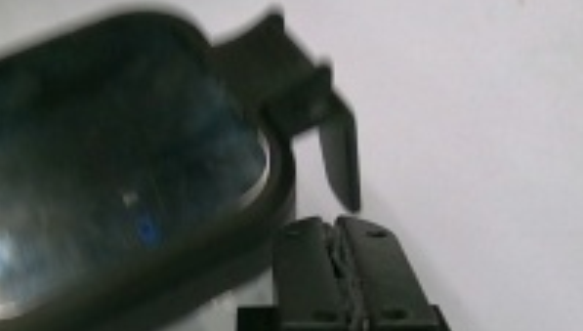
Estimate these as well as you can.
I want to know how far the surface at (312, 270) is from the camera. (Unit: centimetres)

9.0 cm

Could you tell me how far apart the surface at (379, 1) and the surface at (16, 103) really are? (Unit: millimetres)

196 mm

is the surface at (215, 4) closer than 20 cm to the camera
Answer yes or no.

no

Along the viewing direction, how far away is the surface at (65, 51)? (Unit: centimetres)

15.0 cm

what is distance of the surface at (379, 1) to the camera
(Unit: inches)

11.7 in

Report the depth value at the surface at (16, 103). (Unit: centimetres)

14.1 cm

